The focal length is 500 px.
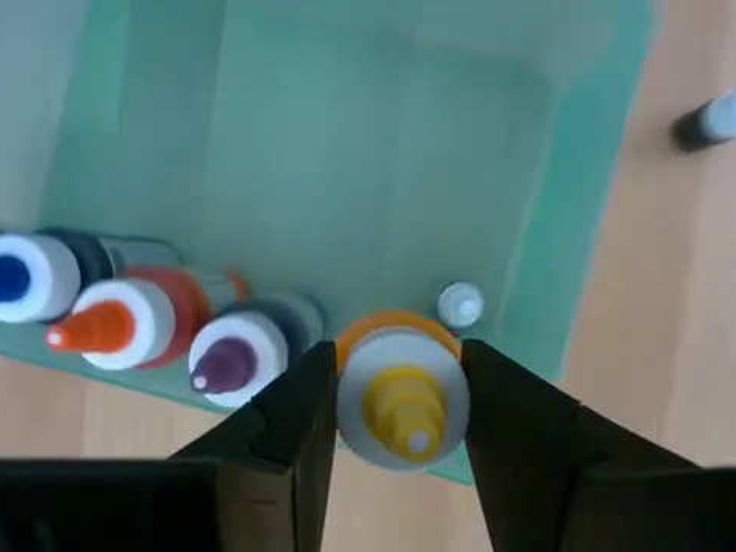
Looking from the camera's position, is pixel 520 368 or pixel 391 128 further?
pixel 391 128

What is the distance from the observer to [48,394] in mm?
245

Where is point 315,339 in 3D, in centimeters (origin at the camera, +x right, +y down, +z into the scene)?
(-2.1, 2.5, 19.6)

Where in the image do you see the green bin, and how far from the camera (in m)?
(318, 169), 0.241 m

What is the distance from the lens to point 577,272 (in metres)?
0.239

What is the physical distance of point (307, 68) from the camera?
0.789 feet

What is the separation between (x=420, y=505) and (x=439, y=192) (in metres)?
0.152

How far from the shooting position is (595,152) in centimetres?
23.8

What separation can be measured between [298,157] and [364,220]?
1.75 inches

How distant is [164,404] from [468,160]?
0.191m

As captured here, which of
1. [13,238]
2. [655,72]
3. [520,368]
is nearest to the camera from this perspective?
[520,368]

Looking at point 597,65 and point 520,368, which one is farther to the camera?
point 597,65

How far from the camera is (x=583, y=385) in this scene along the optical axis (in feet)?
0.785

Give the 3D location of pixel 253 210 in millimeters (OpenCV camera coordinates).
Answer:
(-56, -32, 242)

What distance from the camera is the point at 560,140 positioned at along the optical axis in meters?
0.238

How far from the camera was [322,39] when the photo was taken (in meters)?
0.240

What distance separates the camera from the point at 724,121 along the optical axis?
0.671 ft

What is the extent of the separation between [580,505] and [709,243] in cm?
23.0
